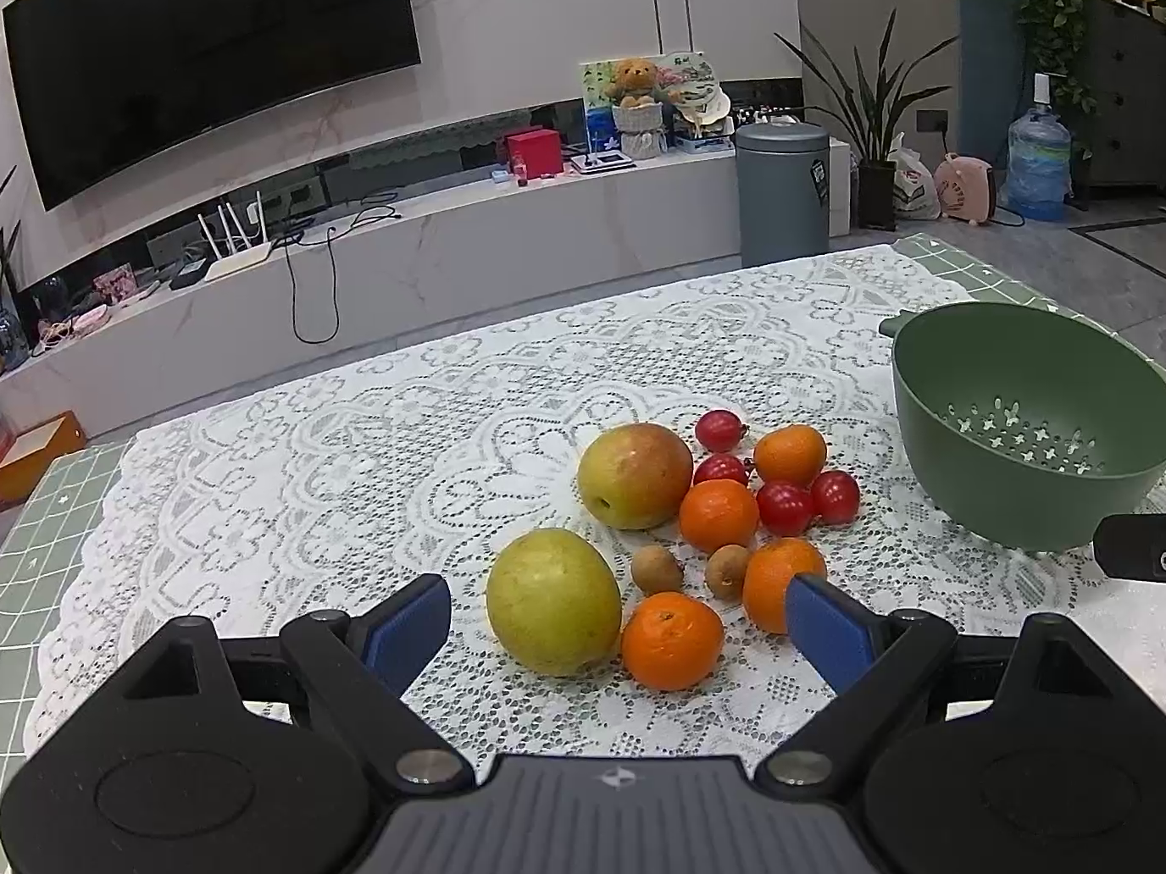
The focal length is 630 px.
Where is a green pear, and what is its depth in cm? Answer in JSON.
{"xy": [552, 600], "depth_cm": 27.4}
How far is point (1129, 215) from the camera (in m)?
2.009
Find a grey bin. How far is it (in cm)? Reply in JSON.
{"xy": [784, 192], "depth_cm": 150.6}
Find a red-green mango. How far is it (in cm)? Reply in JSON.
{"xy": [635, 473], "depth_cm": 34.7}
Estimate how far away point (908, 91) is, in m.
1.890
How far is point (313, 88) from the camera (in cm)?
136.6
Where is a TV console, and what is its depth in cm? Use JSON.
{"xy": [445, 247], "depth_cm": 156.1}
